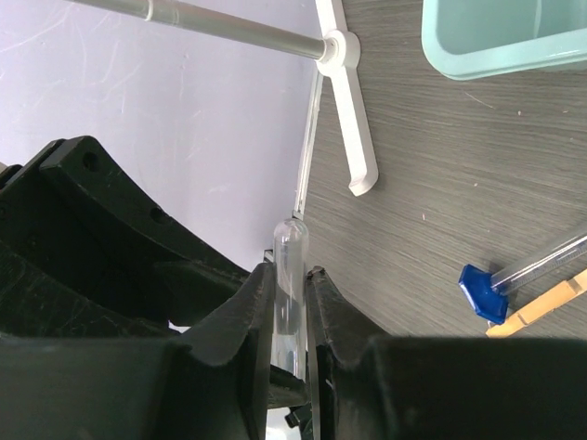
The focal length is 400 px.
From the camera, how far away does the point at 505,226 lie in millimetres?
358

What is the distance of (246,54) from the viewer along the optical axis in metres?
0.58

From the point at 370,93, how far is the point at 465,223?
0.660 feet

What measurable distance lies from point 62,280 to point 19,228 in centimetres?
2.5

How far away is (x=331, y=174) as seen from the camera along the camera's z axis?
565 mm

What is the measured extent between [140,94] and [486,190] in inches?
17.09

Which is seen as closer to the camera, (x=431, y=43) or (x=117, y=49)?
(x=431, y=43)

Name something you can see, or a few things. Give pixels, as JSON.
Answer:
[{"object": "clear test tube", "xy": [290, 240]}]

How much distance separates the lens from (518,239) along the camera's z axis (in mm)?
349

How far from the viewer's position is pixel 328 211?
0.57 meters

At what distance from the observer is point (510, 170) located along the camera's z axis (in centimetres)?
35.3

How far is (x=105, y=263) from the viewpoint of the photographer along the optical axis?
0.17m

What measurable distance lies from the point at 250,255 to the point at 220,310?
622 millimetres

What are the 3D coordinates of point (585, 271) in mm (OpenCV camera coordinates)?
(222, 39, 299)

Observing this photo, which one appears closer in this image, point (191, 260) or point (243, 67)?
point (191, 260)

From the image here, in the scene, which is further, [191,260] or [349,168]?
[349,168]

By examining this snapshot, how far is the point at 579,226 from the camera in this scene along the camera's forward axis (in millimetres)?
308

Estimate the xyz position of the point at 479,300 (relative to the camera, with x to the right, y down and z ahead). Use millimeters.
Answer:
(156, 67, 333)
